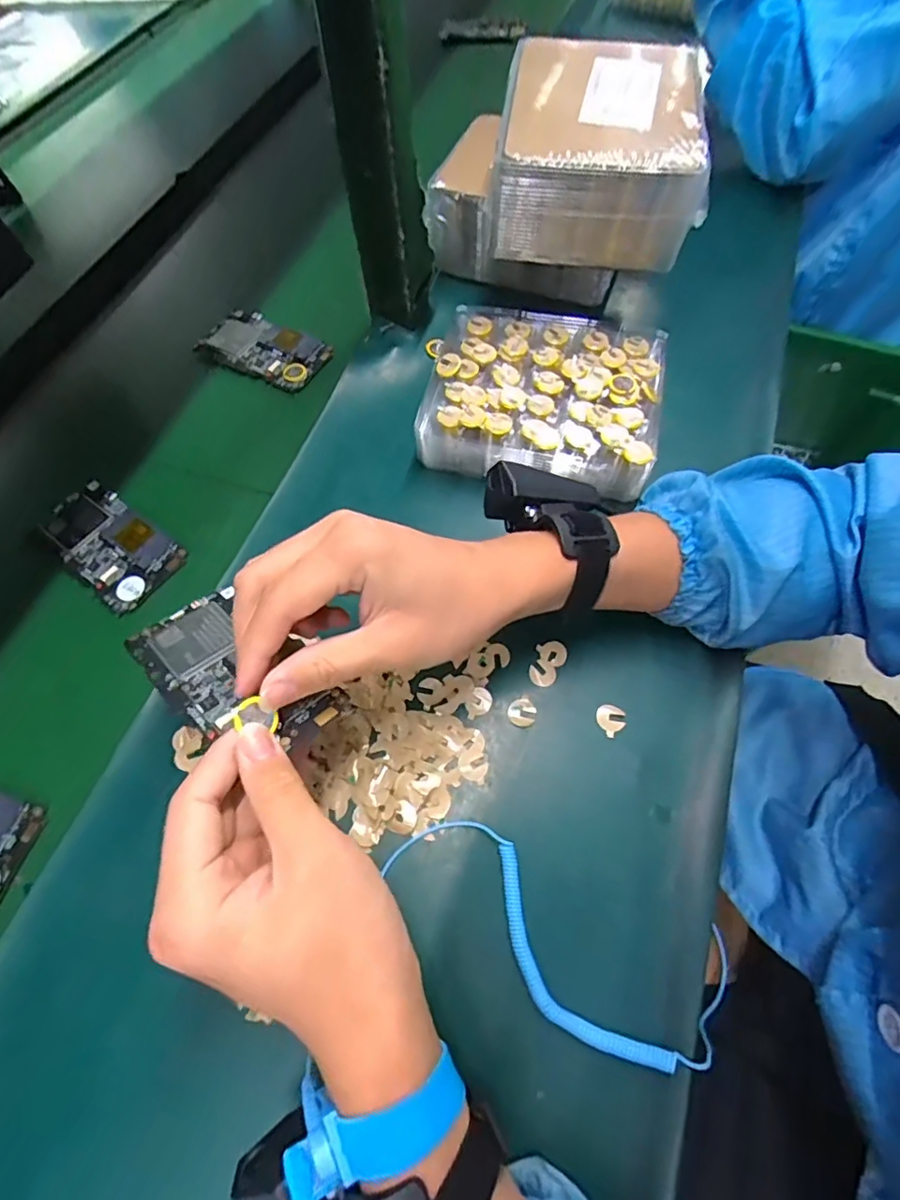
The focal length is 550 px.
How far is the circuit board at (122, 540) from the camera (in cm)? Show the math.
Endpoints: (63, 500), (157, 589)
True size ≈ 9.9 cm
Size in pixels = √((157 - 63)² + (589 - 500)²) = 129 px
Distance from the camera = focal length × true size / size in pixels = 550 × 9.9 / 129 = 42.2 cm
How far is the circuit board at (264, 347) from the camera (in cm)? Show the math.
Endpoints: (213, 329), (318, 373)
True size ≈ 10.6 cm
Size in pixels = √((318 - 213)² + (373 - 329)²) = 114 px
Distance from the camera = focal length × true size / size in pixels = 550 × 10.6 / 114 = 51.1 cm
